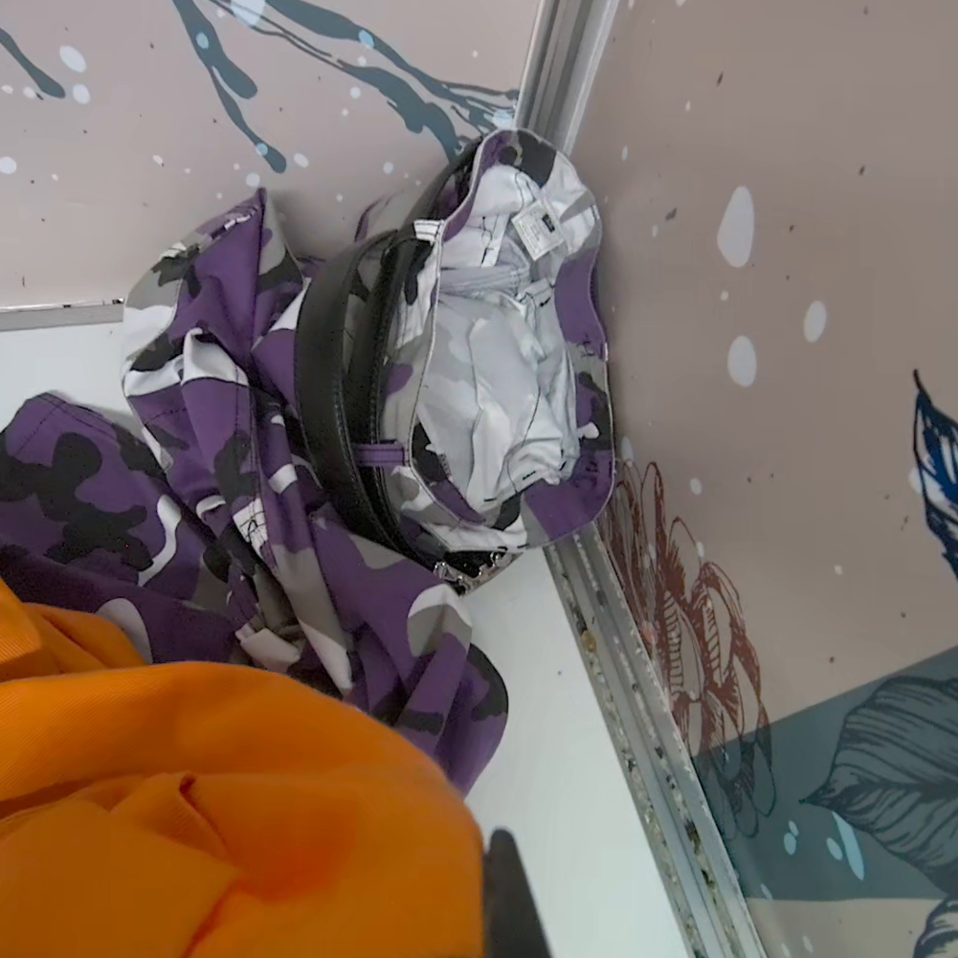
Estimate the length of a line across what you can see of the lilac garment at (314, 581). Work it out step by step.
True size: about 29.4 cm
Opposite edges: (127, 394), (489, 757)
Size in pixels = sqrt((489 - 127)^2 + (757 - 394)^2) = 513 px
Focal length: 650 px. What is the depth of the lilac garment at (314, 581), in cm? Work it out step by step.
Depth = focal length * true size / size in pixels = 650 * 29.4 / 513 = 37.3 cm
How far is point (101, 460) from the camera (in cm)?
43.9
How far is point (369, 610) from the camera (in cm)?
33.3
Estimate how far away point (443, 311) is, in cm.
51.1
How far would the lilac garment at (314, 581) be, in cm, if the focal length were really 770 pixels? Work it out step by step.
Depth = focal length * true size / size in pixels = 770 * 29.4 / 513 = 44.1 cm
